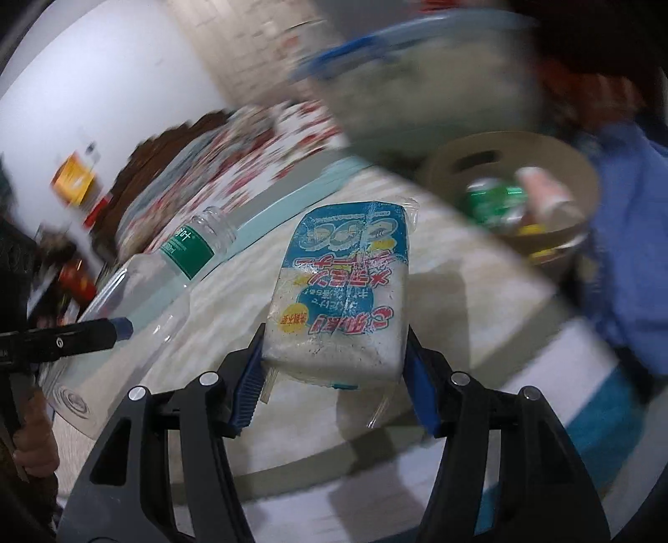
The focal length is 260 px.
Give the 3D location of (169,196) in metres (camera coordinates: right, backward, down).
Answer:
(-1.086, -1.422, -0.479)

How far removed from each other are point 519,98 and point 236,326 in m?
0.485

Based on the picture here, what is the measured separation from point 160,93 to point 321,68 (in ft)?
7.932

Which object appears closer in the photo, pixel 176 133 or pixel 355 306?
pixel 355 306

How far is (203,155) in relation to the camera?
5.302 ft

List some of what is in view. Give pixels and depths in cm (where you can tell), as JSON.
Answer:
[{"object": "bin", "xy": [514, 201]}, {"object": "sponge packet", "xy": [340, 301], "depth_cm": 9.9}]

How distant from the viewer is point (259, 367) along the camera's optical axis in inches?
3.47

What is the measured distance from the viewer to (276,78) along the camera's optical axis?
53.55 inches

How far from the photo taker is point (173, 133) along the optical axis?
1.818 m

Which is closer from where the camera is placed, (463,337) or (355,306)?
(355,306)

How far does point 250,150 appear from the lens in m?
1.364

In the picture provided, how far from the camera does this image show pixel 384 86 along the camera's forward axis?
13.35 inches

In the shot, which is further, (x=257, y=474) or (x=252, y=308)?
(x=252, y=308)

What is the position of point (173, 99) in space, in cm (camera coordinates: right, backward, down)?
(-151.9, -170.4, -160.0)

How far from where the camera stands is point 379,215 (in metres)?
0.123

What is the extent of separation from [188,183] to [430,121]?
59.03 inches

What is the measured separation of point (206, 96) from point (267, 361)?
2.758 metres

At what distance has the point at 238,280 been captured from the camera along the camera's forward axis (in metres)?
0.283
